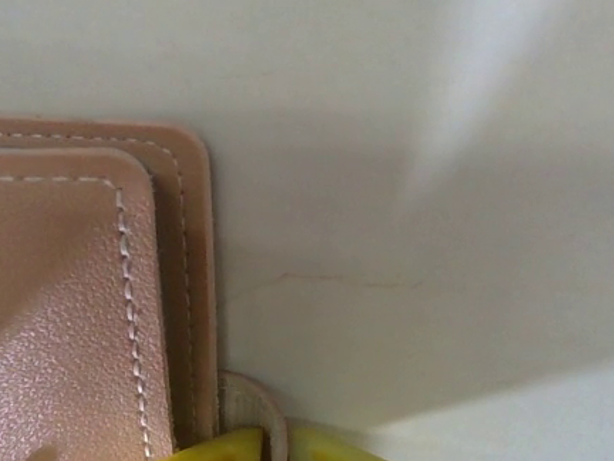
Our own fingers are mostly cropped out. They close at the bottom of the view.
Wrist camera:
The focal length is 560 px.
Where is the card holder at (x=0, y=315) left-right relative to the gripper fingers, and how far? Left: 36 millimetres
